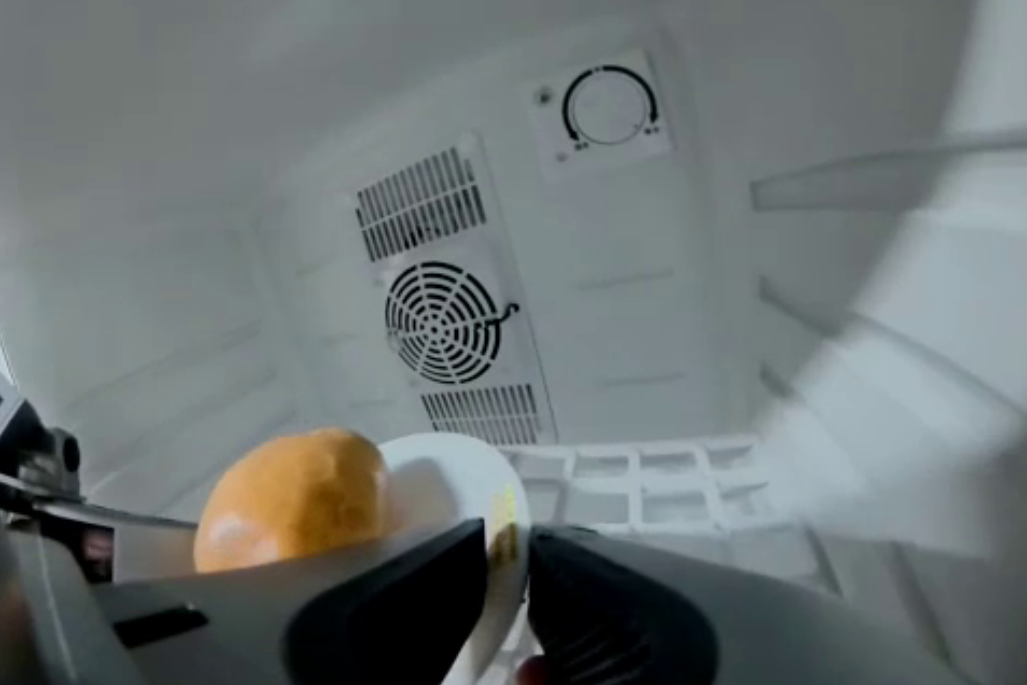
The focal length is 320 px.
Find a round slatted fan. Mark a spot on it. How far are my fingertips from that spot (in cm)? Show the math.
Where the fingertips would meet: at (482, 513), depth ≈ 10.7 cm
Round slatted fan: at (442, 313), depth ≈ 18.8 cm
Forward = object depth - fingertip depth = 18.8 - 10.7 = 8.1 cm
Right of the fingertips ≈ -2.9 cm
Down from the fingertips ≈ -8.1 cm
Distance = sqrt(forward^2 + right^2 + down^2) = sqrt(8.1^2 + (-2.9)^2 + (-8.1)^2) = 11.8 cm
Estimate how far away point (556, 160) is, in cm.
14.8
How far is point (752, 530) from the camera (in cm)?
10.2
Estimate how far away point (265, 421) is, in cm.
23.8
